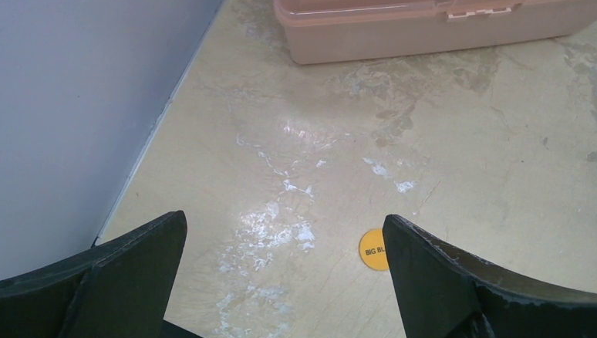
Of the pair the spot at (x=55, y=82) and the spot at (x=479, y=196), the one farther out is the spot at (x=479, y=196).
In this image, the depth of the orange disc located at (x=373, y=249) is roughly 39 cm.
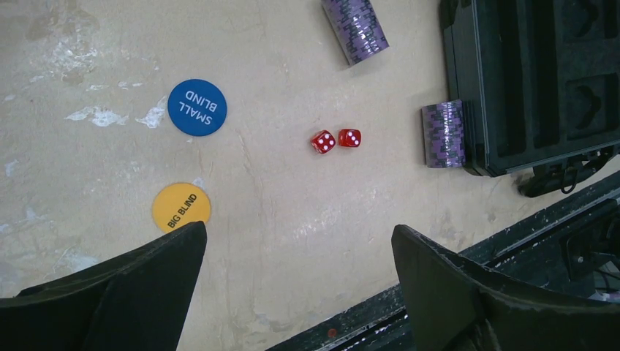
In this image, the depth of the spot at (x=101, y=61) is roughly 25 cm.
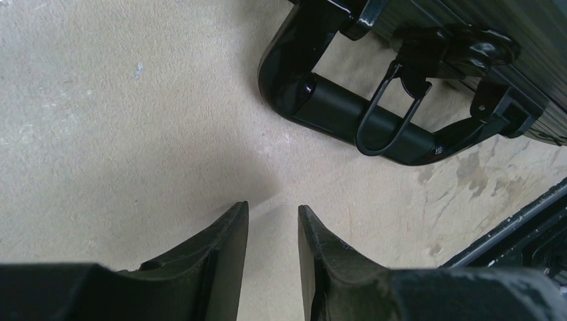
In this image, the depth of the handle located at (x=341, y=107) is roughly 14 cm.
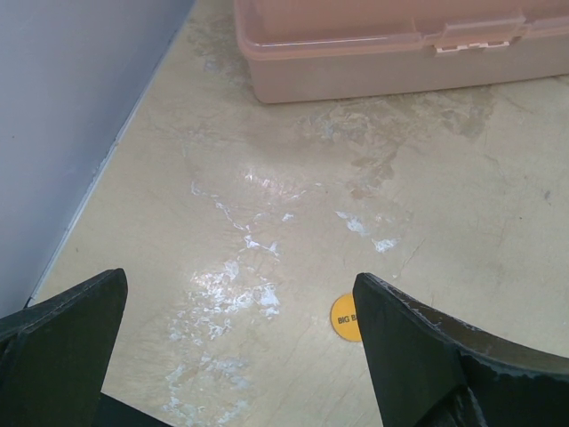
In this image, the depth of the orange disc located at (x=345, y=315) is roughly 40 cm.
